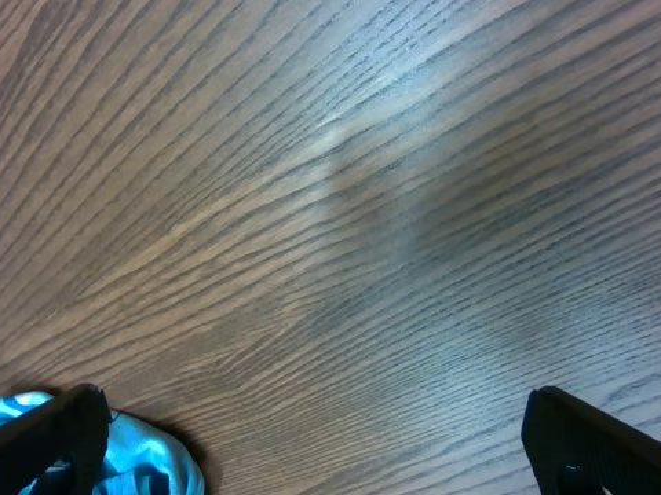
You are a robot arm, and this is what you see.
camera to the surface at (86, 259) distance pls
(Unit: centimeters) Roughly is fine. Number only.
25
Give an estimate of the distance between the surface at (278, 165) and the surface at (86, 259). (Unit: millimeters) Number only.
131
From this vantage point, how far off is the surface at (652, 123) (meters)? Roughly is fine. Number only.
0.16
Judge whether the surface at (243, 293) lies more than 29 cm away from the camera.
no
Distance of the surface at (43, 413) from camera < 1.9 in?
no
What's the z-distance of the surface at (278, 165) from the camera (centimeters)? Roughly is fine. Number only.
20
